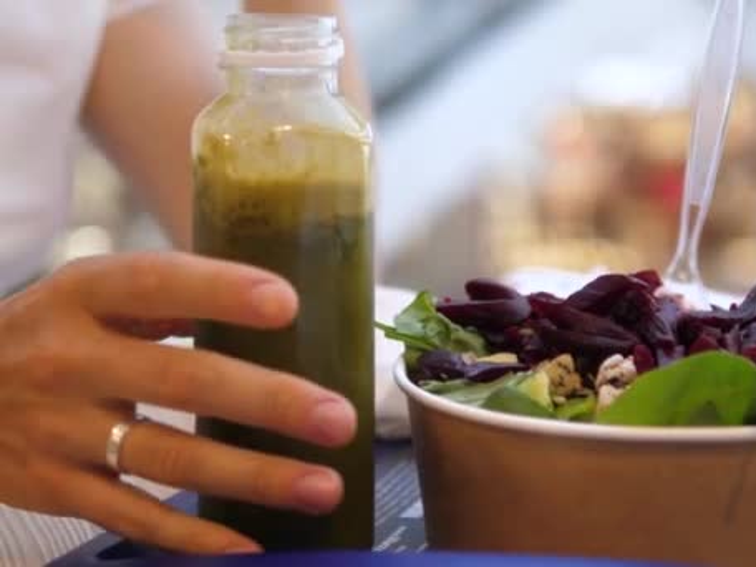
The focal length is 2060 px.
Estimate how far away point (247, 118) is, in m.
0.66
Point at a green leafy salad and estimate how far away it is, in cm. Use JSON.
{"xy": [642, 355], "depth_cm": 66.4}
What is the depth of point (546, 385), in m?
0.65
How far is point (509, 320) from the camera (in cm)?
71.6
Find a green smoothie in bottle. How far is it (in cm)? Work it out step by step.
Location: (302, 239)
Edges: (272, 15), (317, 547)
Span in the image = √((317 − 272)² + (547 − 15)²) = 534 px
Actual span ≈ 17.2 cm
Distance = focal length × actual span / span in the image = 2060 × 17.2 / 534 = 66.4 cm
